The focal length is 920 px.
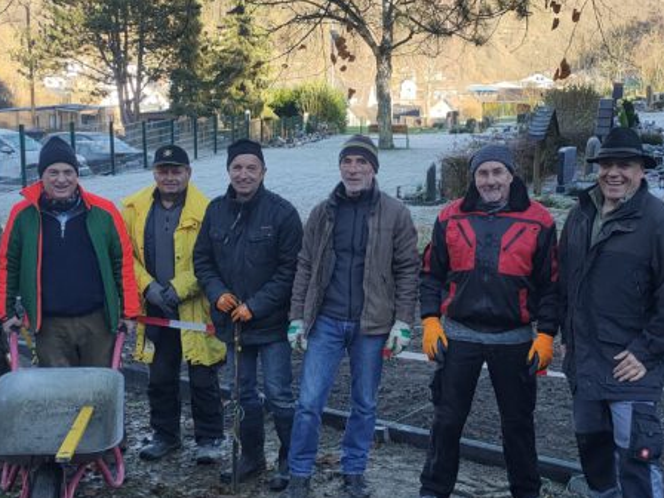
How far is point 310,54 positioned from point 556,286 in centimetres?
4498

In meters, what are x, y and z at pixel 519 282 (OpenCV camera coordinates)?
(0.89, 0.16, 4.41)

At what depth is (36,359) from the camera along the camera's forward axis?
16.8 ft

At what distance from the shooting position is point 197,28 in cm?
3943

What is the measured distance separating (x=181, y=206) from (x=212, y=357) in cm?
92

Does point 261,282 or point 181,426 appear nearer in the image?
point 261,282

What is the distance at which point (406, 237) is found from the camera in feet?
15.7

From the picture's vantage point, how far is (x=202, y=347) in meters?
5.41

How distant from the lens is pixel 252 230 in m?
5.07

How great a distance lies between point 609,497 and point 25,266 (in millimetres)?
3234

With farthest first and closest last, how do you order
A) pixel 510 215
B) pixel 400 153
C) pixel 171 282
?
pixel 400 153
pixel 171 282
pixel 510 215

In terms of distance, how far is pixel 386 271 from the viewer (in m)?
4.77

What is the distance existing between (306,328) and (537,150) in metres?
13.8

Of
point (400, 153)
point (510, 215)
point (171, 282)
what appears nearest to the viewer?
point (510, 215)

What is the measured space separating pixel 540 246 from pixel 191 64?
38.5m

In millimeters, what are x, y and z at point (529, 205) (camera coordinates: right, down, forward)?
(954, -209, 4515)

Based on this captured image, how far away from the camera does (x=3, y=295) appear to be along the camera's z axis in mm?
4971

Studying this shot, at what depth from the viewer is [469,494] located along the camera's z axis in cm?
500

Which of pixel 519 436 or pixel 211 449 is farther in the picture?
pixel 211 449

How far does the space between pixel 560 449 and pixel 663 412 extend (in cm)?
109

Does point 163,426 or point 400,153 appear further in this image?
point 400,153

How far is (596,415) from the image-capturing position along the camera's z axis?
4.19m

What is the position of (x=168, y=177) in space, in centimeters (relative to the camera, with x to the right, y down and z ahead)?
(-95, -42, 536)
